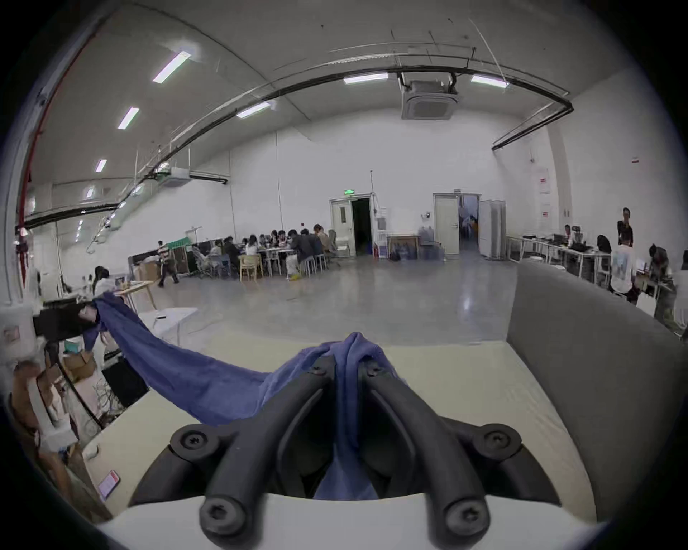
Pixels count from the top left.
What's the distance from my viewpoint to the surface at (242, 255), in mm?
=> 5255
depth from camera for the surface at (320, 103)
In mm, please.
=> 5079
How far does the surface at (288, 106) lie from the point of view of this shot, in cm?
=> 467.6
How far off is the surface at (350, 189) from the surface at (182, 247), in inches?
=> 269.7
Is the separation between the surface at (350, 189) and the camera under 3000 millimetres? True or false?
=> False
